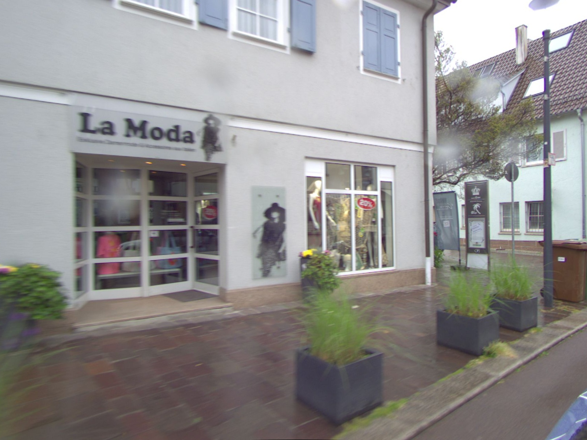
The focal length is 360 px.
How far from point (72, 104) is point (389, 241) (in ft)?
20.5

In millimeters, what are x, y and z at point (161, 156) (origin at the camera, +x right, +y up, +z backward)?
(-1914, 884, -5293)

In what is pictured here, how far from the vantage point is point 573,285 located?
648 centimetres

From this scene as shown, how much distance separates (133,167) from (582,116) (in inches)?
709

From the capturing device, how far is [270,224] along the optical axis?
6161 millimetres

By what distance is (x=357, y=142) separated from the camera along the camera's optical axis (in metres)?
7.13

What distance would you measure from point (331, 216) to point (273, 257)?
1667 millimetres

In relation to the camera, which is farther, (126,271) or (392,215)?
(392,215)

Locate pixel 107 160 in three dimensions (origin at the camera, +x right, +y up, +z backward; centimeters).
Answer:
(-294, 91, -579)

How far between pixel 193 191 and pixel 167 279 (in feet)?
7.71

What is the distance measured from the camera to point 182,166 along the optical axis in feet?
21.6

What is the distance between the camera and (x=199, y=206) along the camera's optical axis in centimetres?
704

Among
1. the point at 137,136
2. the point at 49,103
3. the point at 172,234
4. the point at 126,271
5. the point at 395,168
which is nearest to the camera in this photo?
the point at 49,103

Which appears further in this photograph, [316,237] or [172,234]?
[172,234]

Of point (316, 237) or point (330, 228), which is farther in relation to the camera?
point (330, 228)

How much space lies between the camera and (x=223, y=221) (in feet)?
19.7

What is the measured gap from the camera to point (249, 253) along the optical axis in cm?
601

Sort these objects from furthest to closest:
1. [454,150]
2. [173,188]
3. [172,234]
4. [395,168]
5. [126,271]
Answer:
1. [173,188]
2. [454,150]
3. [172,234]
4. [395,168]
5. [126,271]

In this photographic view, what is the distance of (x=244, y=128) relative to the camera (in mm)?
5963

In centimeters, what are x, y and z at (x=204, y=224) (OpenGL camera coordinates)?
(-174, -8, -711)

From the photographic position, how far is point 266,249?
6.12 metres

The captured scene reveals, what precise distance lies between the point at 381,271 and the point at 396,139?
2.70 meters

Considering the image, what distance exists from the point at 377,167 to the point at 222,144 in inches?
134
